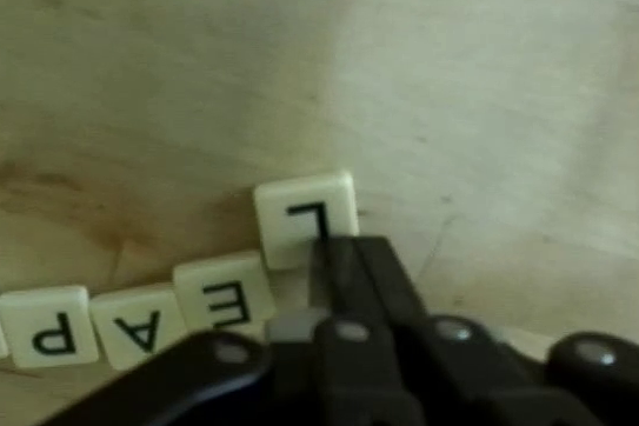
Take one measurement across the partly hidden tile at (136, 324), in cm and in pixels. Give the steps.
Real size ≈ 1.9 cm
Endpoints: (97, 338), (181, 309)
Size in pixels = √((181 - 97)² + (338 - 309)²) = 89 px
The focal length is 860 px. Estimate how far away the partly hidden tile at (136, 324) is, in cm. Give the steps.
Depth = focal length · real size / size in pixels = 860 · 1.9 / 89 = 18.4 cm
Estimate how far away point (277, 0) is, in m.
0.147
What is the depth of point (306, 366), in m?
0.127
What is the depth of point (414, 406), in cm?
10.1
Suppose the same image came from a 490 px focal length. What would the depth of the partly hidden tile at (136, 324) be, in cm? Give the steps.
Depth = focal length · real size / size in pixels = 490 · 1.9 / 89 = 10.5 cm
